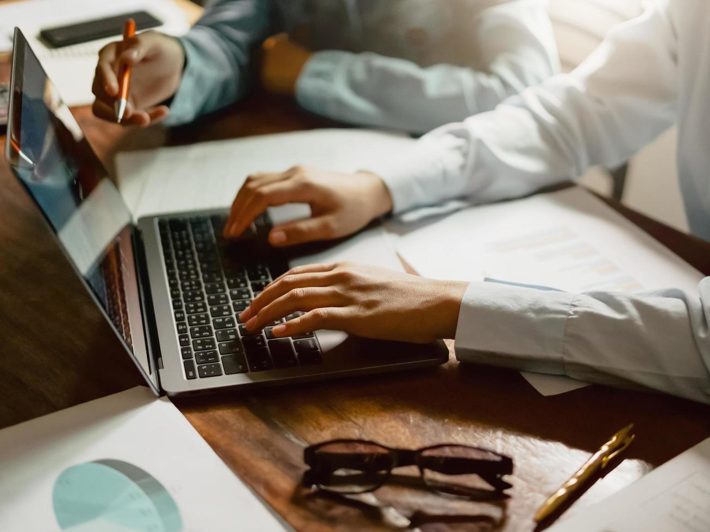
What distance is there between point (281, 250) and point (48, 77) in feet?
1.11

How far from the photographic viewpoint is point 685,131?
40.3 inches

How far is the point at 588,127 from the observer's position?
3.48 feet

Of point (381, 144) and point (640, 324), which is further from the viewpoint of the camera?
point (381, 144)

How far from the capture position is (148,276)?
826mm

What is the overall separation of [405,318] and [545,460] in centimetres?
19

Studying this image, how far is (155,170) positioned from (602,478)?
2.57 feet

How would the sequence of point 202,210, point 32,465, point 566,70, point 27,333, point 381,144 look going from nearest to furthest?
1. point 32,465
2. point 27,333
3. point 202,210
4. point 381,144
5. point 566,70

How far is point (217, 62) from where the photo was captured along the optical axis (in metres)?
1.25

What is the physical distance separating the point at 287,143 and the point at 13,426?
649mm

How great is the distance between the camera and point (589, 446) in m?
0.61

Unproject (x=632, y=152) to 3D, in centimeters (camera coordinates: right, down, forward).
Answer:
(45, -19, 112)

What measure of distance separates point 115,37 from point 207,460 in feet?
3.26

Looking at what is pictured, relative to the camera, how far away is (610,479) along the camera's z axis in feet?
1.92

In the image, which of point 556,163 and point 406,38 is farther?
point 406,38

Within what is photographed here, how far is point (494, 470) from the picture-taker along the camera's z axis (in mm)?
564

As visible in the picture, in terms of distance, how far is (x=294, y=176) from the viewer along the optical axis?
0.93 meters

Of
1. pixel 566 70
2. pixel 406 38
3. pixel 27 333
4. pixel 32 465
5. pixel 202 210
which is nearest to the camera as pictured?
pixel 32 465

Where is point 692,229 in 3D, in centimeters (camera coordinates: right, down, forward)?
(56, -6, 114)

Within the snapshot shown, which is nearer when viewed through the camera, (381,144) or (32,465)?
(32,465)

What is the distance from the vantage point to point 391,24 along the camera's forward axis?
1.42 meters

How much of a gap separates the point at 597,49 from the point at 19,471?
97cm

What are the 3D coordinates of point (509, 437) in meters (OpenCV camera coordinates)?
(0.14, 0.16, 0.62)
